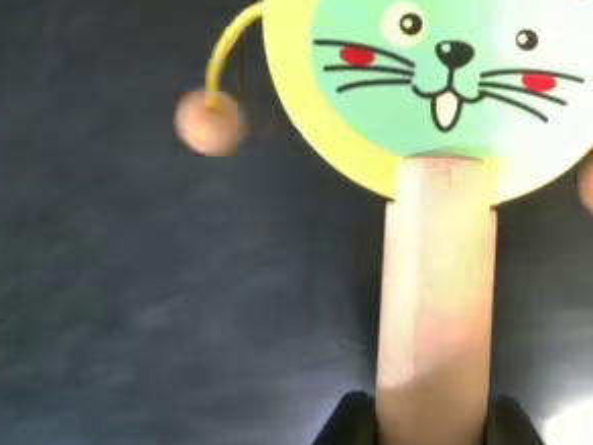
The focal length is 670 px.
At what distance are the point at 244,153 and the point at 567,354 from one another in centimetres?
11.7

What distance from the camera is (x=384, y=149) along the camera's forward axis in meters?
0.090

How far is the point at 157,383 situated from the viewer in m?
0.220

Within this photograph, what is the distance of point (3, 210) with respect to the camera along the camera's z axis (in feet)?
0.771

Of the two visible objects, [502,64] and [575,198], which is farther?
[575,198]

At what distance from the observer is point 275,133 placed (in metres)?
0.214

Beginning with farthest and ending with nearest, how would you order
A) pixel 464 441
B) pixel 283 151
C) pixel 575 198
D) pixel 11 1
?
pixel 11 1 → pixel 283 151 → pixel 575 198 → pixel 464 441

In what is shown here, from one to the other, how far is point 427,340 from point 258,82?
5.77 inches

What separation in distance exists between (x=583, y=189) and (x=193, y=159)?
0.399 feet

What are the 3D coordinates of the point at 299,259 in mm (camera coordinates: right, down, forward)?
(2, 11, 211)

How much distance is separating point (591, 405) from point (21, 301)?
0.181 metres

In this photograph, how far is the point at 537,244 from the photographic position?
0.635ft

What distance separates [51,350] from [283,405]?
76mm

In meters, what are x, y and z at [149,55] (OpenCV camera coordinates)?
(-0.045, -0.053, 0.223)

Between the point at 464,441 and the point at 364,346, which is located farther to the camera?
the point at 364,346

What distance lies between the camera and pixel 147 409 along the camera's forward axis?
221mm

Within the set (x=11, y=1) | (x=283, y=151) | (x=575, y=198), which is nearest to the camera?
(x=575, y=198)

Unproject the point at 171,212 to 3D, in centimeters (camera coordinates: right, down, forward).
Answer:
(-3.8, -0.3, 22.0)

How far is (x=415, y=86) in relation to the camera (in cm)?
8.8

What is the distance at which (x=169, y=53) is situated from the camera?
0.222 m

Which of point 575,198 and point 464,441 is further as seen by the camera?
point 575,198

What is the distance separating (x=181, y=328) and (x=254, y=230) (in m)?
0.038

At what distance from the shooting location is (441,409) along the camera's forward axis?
0.084 m
